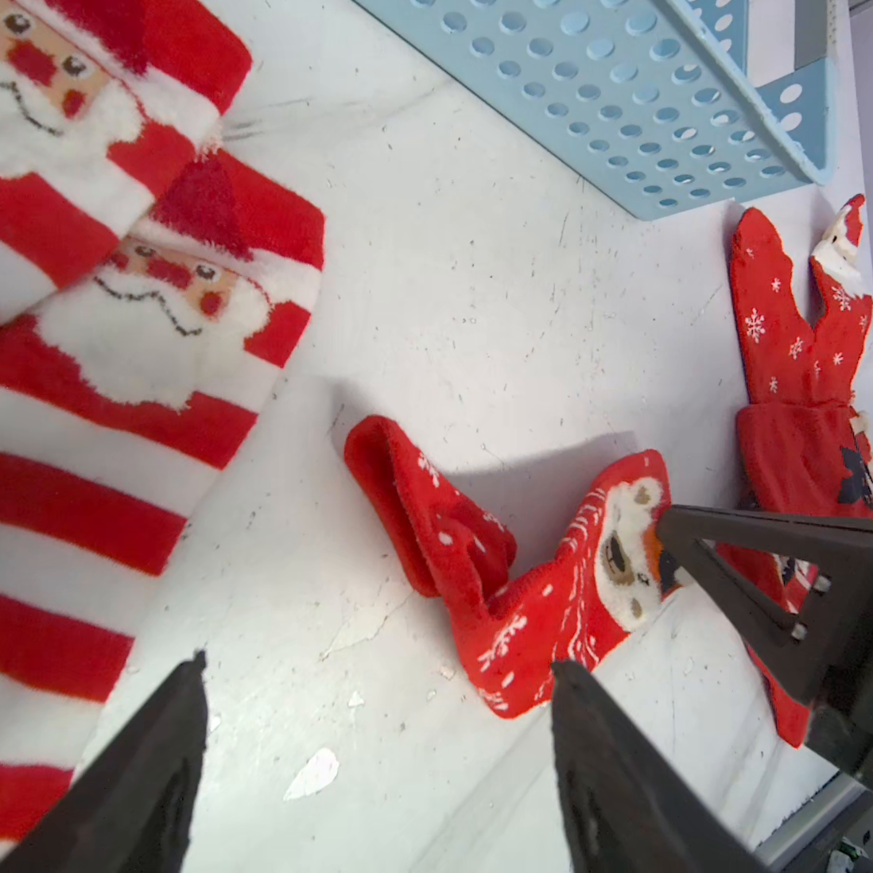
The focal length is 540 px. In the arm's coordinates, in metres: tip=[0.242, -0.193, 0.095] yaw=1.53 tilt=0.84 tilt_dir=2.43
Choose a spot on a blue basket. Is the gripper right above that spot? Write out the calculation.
Blue basket: at (549, 9)
Where the gripper would land: (238, 607)
Error right in the picture: about 0.077 m
Error up in the picture: about 0.180 m
Picture right, in the arm's axes = (cos(yaw), sin(yaw)) = (cos(1.53), sin(1.53)) = (0.041, 0.999)
Picture up, in the arm's axes = (-sin(yaw), cos(yaw)) = (-0.999, 0.041)
Move = error right * picture right + error up * picture up = 0.077 * (0.041, 0.999) + 0.180 * (-0.999, 0.041) = (-0.177, 0.084) m
Target = tip + move = (0.242, -0.193) + (-0.177, 0.084) = (0.065, -0.109) m
Length of the move = sqrt((-0.177)^2 + 0.084^2) = 0.196 m
Lined up (within 0.02 m)? 0.196 >= 0.02, so no
